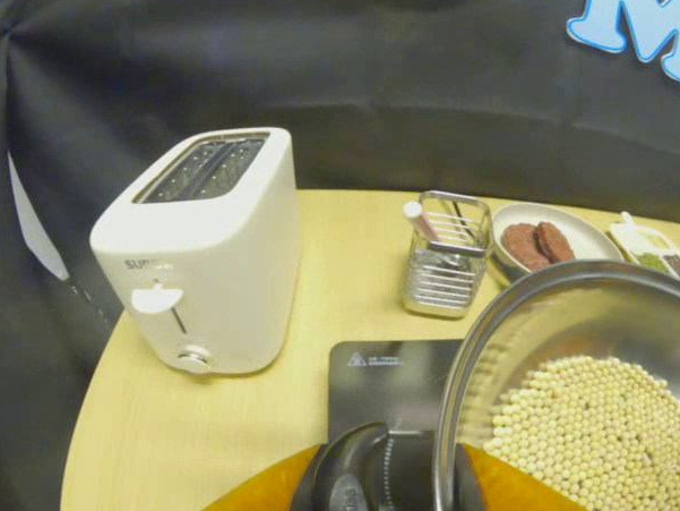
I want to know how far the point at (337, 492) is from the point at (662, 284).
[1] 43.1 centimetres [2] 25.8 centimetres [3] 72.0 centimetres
[2]
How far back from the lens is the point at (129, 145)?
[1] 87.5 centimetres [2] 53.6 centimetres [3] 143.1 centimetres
[2]
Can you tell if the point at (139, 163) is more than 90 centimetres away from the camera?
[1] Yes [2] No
[2]
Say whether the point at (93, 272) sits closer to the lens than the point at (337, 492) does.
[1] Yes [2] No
[2]
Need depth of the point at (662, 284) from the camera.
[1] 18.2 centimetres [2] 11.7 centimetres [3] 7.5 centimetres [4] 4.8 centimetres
[1]
